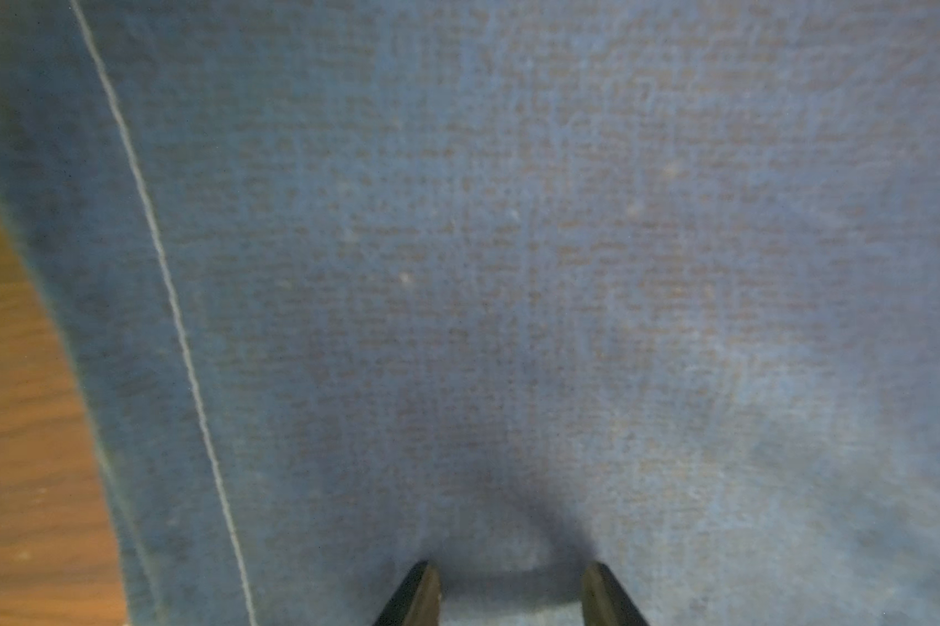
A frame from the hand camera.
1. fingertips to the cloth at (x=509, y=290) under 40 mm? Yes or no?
no
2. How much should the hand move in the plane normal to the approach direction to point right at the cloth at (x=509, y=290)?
right 1 mm / up 61 mm
